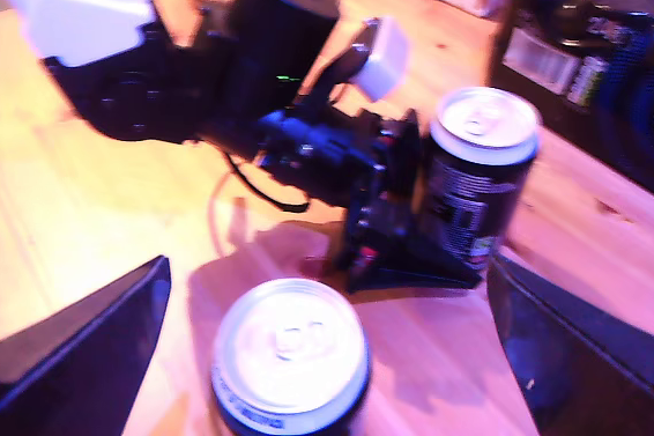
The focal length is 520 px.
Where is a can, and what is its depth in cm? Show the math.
Position in the image: (291, 352)
Endpoints: (214, 357), (369, 357)
Size in pixels = 369 - 214 = 155 px
Actual size: about 5.9 cm
Distance from the camera = focal length * actual size / size in pixels = 520 * 5.9 / 155 = 19.8 cm
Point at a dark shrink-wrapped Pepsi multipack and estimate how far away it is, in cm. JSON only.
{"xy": [588, 45], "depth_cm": 40.6}
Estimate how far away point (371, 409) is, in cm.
29.0
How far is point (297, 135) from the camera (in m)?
0.311
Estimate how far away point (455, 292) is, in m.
0.345
